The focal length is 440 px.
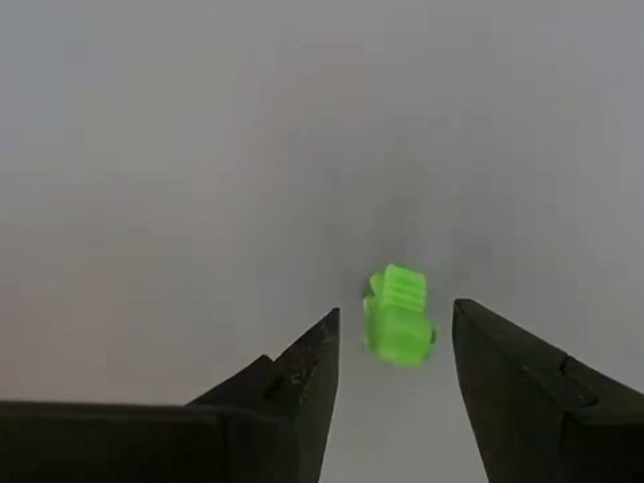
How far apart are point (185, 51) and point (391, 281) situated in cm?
8.1

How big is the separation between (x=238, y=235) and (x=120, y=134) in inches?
1.62

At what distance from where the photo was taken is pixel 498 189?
4.80 inches

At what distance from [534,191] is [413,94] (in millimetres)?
45

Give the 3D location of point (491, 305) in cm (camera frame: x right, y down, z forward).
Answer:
(5.1, 1.9, 12.8)

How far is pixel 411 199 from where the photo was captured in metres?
0.123

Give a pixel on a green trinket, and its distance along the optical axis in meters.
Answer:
(397, 314), 0.108 meters

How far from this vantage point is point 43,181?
0.122 m

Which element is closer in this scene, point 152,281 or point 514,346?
point 514,346

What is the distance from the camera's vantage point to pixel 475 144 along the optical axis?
0.120 meters

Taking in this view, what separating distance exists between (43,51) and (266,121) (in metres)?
0.059

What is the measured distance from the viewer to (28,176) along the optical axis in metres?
0.122

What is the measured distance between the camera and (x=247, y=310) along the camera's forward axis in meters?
0.129

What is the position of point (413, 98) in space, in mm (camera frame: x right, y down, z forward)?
(25, -39, 117)

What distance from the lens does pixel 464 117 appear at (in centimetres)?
11.8

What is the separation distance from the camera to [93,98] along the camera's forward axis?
4.64 inches

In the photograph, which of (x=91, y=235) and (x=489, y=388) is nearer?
(x=489, y=388)
